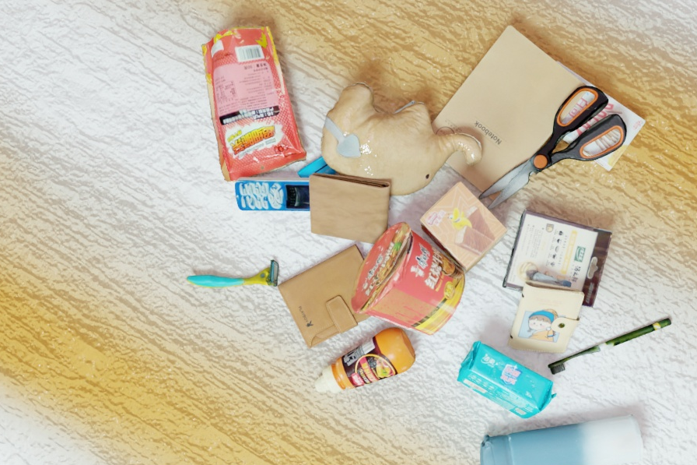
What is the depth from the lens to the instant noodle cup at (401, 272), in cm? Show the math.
Opposite edges: (363, 262), (462, 293)
Actual span across the view ~ 14.1 cm
Apparent span = sqrt((462 - 363)**2 + (293 - 262)**2) = 104 px
Focal length ~ 710 px
Distance from the camera = focal length * actual span / apparent span = 710 * 14.1 / 104 = 96.3 cm
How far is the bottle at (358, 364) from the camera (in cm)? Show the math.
Opposite edges: (315, 389), (410, 342)
Actual span across the view ~ 15.0 cm
Apparent span = sqrt((410 - 315)**2 + (389 - 342)**2) = 106 px
Distance from the camera = focal length * actual span / apparent span = 710 * 15.0 / 106 = 100.5 cm
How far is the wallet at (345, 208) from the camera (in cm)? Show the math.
Opposite edges: (309, 208), (389, 208)
Actual span across the view ~ 11.3 cm
Apparent span = 389 - 309 = 80 px
Distance from the camera = focal length * actual span / apparent span = 710 * 11.3 / 80 = 100.3 cm
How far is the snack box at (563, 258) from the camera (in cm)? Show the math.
Opposite edges: (512, 247), (603, 271)
Actual span across the view ~ 13.2 cm
Apparent span = sqrt((603 - 512)**2 + (271 - 247)**2) = 94 px
Distance from the camera = focal length * actual span / apparent span = 710 * 13.2 / 94 = 99.7 cm
